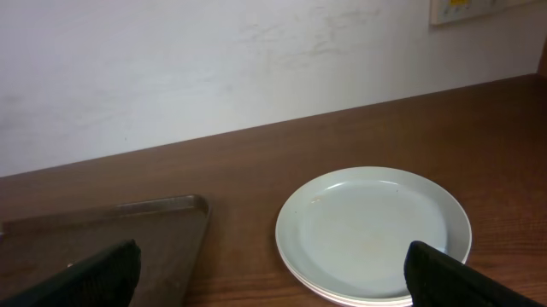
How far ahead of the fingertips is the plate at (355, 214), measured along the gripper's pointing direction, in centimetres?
19.1 cm

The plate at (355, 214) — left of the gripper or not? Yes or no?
no

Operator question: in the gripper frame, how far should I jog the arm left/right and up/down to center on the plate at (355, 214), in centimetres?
9.7 cm right, 12.7 cm down

